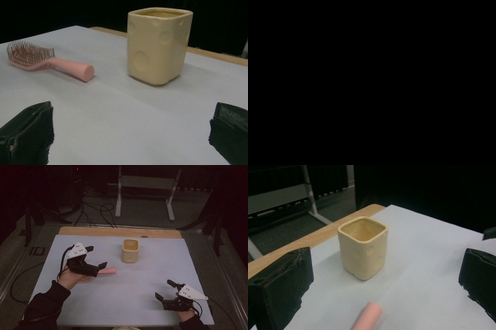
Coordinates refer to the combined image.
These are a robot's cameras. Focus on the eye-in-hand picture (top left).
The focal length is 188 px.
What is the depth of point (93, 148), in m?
0.21
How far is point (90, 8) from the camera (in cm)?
146.6
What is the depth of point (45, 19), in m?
1.26
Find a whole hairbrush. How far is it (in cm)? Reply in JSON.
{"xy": [50, 61], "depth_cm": 36.9}
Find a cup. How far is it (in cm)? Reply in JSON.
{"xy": [157, 44], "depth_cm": 27.0}
